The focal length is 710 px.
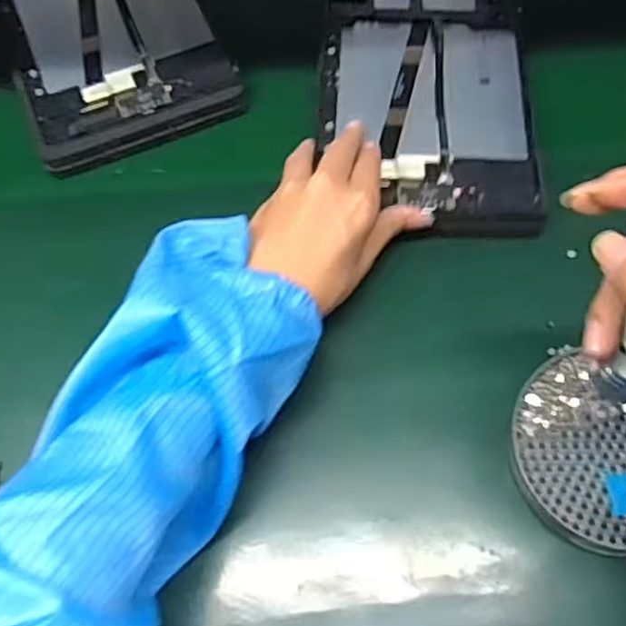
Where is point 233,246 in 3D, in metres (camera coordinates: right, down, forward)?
(-0.044, -0.037, 0.399)

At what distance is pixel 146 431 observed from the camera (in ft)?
1.077

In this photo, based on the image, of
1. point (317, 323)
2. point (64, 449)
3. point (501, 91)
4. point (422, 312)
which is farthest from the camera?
point (501, 91)

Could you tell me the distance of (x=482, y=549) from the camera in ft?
1.298

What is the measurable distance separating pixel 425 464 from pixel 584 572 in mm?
103

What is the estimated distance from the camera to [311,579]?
1.300 feet

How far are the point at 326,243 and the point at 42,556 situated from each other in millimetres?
211

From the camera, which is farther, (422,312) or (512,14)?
(512,14)

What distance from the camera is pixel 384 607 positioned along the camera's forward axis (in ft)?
1.271

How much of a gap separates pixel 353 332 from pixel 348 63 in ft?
0.707

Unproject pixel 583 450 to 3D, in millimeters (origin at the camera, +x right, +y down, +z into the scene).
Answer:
(156, 79, 406)

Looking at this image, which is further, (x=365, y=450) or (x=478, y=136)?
(x=478, y=136)

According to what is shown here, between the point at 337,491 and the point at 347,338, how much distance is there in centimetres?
9.4

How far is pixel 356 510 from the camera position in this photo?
0.410 metres

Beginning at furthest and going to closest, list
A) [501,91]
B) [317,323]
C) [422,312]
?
[501,91] → [422,312] → [317,323]

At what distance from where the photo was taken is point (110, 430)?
330 mm

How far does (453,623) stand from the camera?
0.383 m

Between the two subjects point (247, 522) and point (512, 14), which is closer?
point (247, 522)

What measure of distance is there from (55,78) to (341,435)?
34.5 centimetres

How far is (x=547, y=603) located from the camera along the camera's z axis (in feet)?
1.256

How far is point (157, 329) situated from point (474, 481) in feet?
0.659

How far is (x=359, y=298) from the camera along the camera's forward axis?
458 mm

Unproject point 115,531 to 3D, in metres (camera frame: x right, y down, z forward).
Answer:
(-0.083, 0.092, 0.308)
